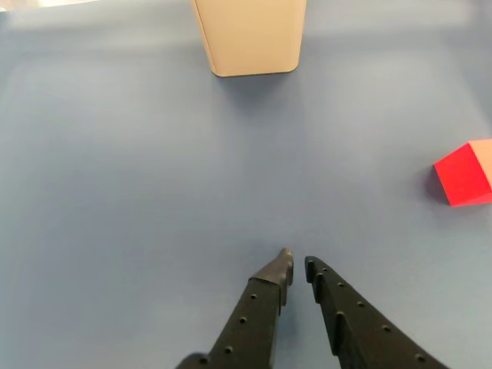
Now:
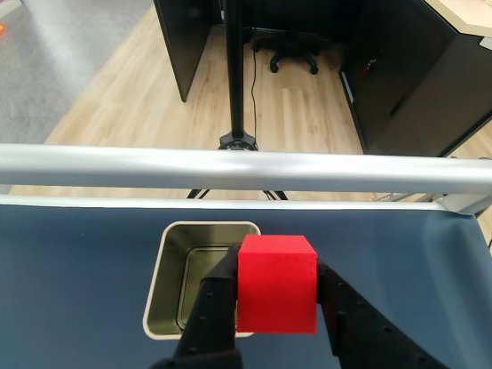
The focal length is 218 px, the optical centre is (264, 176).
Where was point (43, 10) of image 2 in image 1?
out of view
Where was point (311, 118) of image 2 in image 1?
hidden
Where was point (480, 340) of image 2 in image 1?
out of view
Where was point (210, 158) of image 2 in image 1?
out of view
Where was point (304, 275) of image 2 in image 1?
moved
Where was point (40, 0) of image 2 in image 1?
out of view
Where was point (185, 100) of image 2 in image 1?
hidden
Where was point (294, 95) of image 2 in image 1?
hidden
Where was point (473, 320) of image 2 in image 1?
out of view
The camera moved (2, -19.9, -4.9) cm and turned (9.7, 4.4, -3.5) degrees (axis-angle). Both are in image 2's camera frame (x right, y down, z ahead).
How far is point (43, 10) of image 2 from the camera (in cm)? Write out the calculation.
In image 1: out of view, so can't triangulate
Depth by eye ≈ 201.4 cm
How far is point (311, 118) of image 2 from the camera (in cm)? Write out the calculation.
In image 1: hidden, so can't triangulate
Depth by eye ≈ 173.4 cm
